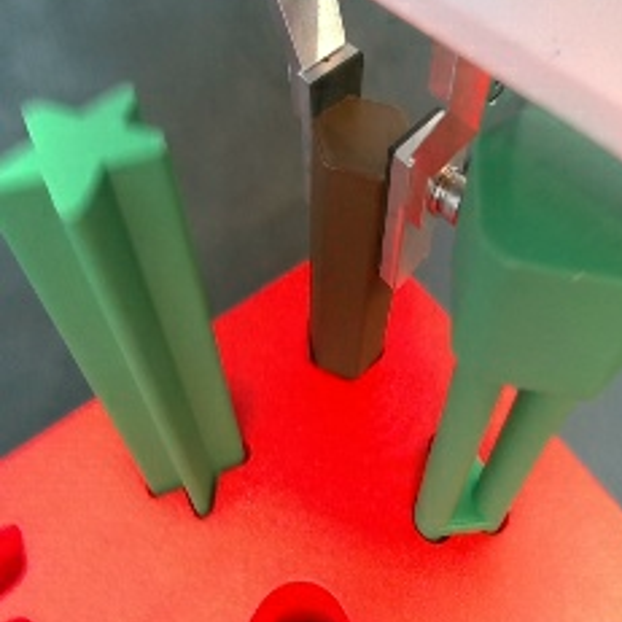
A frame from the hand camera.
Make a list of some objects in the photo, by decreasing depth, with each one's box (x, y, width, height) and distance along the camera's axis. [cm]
1. green star-shaped peg: [24, 86, 140, 135], 9.2 cm
2. green plastic peg: [0, 86, 245, 428], 8.5 cm

